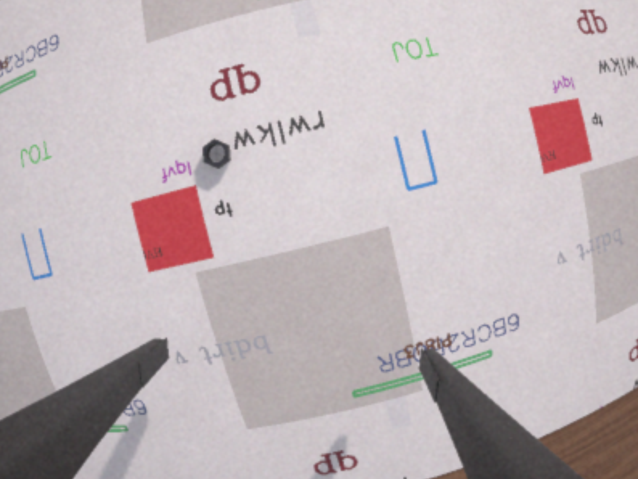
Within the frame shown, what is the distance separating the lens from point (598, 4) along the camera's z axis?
0.143 meters

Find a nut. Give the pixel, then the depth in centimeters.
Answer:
[208, 150], 14.6 centimeters

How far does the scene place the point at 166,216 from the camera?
5.98 inches

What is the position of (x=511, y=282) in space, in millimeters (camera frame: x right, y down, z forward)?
(80, 19, 158)

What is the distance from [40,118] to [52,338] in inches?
3.90

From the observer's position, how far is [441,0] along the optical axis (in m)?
0.143

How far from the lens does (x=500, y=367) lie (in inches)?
6.44

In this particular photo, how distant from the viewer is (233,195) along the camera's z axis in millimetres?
151

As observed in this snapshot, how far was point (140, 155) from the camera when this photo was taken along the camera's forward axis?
14.9 cm

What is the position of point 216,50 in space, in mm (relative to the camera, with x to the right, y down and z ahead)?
(-40, -73, 144)

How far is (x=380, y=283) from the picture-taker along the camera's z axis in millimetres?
157

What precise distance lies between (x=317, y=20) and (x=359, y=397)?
154mm

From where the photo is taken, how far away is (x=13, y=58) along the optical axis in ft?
0.462
